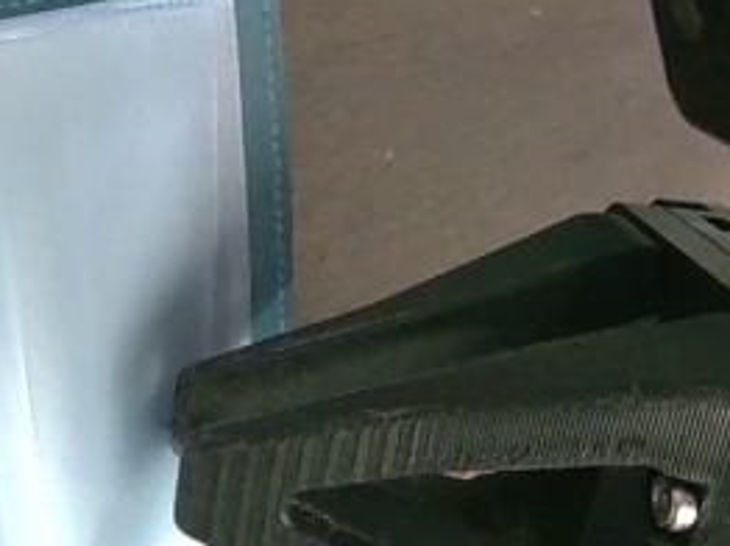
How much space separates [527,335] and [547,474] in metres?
0.022

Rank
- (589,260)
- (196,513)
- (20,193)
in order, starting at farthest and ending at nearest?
(589,260) > (196,513) > (20,193)

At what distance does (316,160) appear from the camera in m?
0.208

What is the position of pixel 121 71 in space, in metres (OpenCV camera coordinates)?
(-0.033, -0.027, 0.143)

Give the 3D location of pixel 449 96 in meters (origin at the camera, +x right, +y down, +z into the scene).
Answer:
(0.019, -0.040, 0.250)

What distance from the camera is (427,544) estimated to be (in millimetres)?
164

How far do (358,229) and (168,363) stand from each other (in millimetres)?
69

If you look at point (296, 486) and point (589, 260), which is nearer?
point (296, 486)

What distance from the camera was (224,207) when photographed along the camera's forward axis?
170 millimetres

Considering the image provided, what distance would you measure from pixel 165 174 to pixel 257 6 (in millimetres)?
35

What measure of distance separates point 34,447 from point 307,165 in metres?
0.086

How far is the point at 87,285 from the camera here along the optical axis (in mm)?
143

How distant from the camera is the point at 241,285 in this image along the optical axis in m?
0.178

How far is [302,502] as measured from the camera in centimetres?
15.5

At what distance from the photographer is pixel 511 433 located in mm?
143

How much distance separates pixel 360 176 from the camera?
0.728 feet

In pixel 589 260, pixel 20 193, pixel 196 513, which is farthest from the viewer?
pixel 589 260

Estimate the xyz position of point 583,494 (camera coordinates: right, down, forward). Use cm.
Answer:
(3.2, 3.3, 17.1)

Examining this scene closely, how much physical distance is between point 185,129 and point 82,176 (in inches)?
0.91

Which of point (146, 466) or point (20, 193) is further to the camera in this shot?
point (146, 466)

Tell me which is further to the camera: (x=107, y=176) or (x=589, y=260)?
(x=589, y=260)

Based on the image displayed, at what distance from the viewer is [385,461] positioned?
14.7 cm
